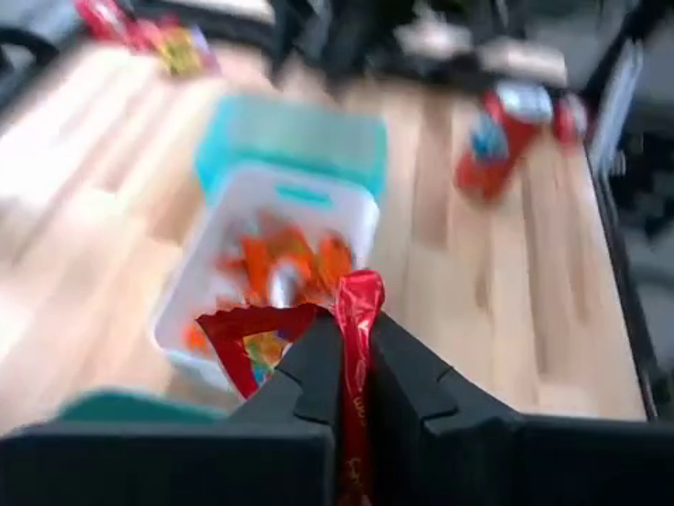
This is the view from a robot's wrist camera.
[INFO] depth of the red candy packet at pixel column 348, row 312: 0.098 m
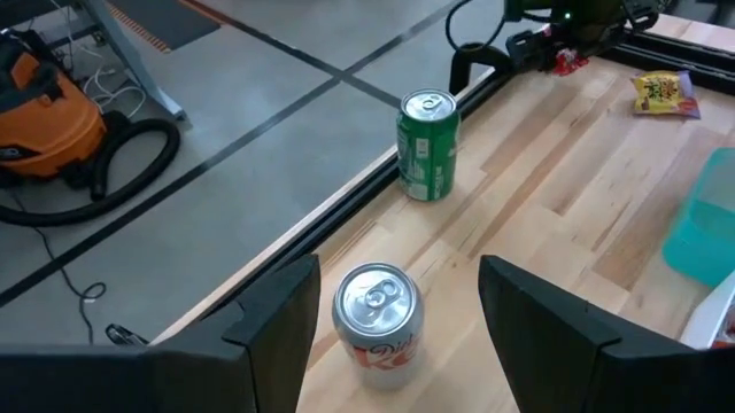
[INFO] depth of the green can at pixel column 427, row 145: 0.371 m
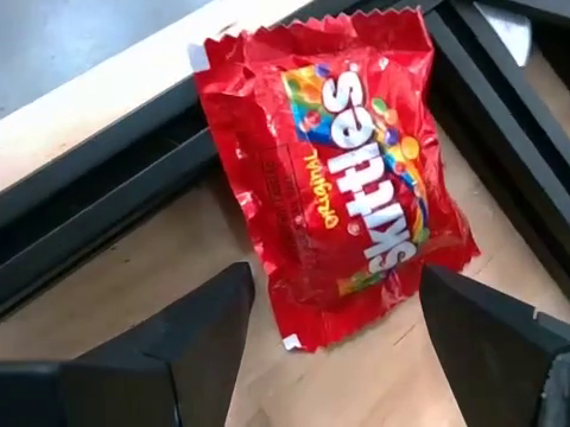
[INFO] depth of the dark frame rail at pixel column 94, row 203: 0.091 m
